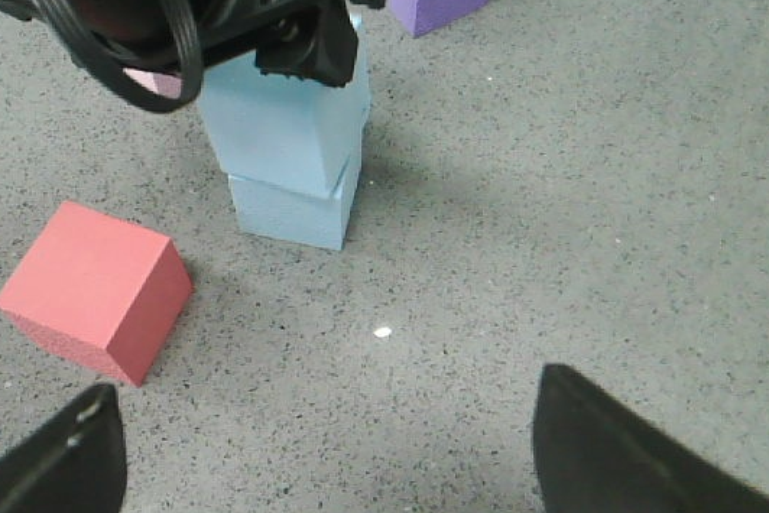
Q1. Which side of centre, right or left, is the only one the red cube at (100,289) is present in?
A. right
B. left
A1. B

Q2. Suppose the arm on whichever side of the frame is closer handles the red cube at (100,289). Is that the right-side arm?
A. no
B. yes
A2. A

